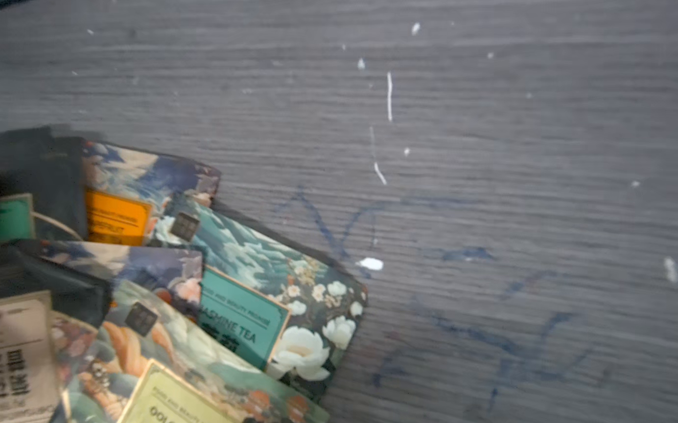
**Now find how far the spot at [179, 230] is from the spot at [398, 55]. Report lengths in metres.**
0.096 m

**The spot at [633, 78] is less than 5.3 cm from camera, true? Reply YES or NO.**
NO

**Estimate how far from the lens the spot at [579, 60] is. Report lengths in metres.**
0.122 m

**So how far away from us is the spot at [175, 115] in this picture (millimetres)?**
126 mm

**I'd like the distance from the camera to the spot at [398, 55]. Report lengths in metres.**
0.125 m

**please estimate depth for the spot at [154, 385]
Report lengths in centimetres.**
8.8 cm

